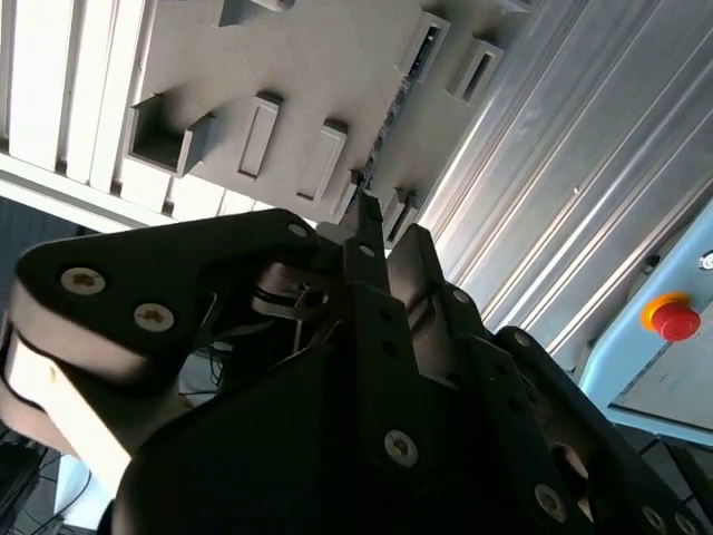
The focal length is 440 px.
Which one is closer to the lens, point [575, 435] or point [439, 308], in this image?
Point [575, 435], by the look of it.
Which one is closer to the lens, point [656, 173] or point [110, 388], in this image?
Point [110, 388], by the look of it.
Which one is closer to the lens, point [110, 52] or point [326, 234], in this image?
Point [326, 234], by the look of it.
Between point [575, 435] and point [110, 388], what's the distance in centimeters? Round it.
approx 10 centimetres
